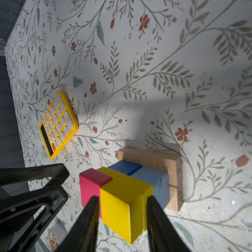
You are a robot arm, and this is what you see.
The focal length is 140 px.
How much lateral travel brings the tool tip in line with the yellow calculator seen at (59, 124)? No need to be exact. Write numbers in words. -> left: five inches
What's the approach-axis offset to the yellow calculator seen at (59, 124) from the fingertips? No need to be exact. Write numbers in words. -> seven inches
I want to know how far the yellow cube seen at (123, 202) is from the camera. No need to be exact. Write numbers in words. -> four inches
